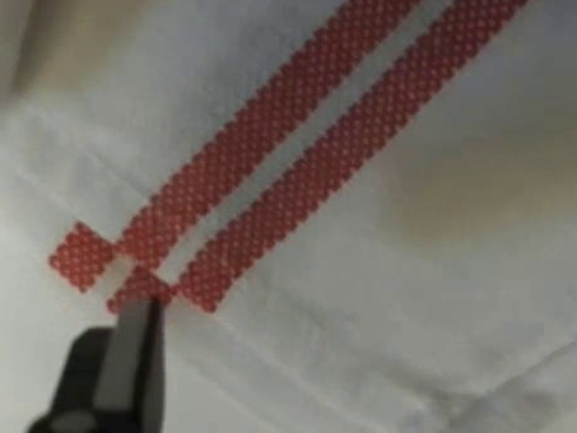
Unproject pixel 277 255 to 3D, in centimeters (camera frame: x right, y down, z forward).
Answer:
(-0.2, 0.7, 17.5)

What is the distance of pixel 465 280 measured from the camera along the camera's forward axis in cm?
17.9

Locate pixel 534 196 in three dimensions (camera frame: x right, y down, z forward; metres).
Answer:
(0.044, -0.004, 0.172)

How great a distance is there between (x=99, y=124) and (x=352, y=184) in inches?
1.82

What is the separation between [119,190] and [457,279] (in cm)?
6.6

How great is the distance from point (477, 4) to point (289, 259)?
0.056 m

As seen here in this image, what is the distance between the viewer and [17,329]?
18.7 cm

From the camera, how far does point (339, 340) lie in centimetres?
18.3

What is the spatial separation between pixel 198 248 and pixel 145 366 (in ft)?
0.144

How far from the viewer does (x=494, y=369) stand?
7.25 inches

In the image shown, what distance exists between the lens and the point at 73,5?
0.157 m

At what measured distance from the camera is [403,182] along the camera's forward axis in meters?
0.170

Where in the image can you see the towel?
[442, 280]

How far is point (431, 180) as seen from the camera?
170mm

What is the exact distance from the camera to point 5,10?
0.140m
